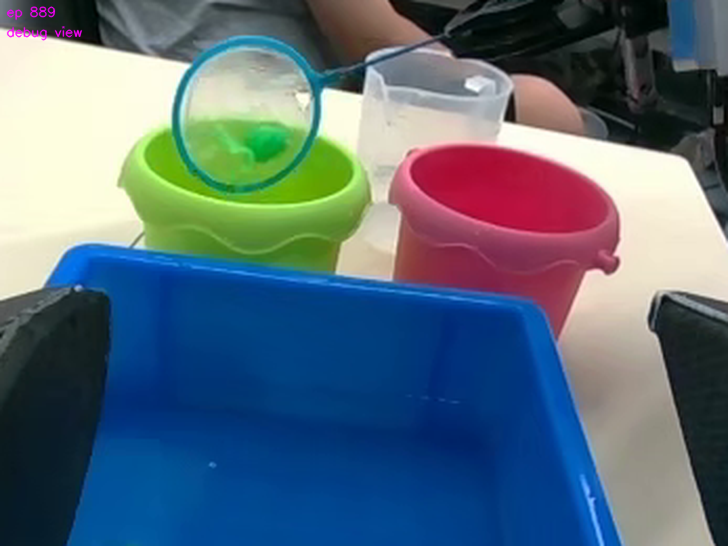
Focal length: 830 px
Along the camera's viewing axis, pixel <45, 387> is 3.0 in out.
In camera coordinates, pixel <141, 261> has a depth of 12.6 in.
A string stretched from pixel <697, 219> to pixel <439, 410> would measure 13.5 in.
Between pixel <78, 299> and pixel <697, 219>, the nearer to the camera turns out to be pixel <78, 299>.
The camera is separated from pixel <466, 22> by 16.1 in.
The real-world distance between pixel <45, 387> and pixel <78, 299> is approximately 0.6 in.
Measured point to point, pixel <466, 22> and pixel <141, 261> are 8.0 in apart.
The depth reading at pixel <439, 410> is 13.6 in.
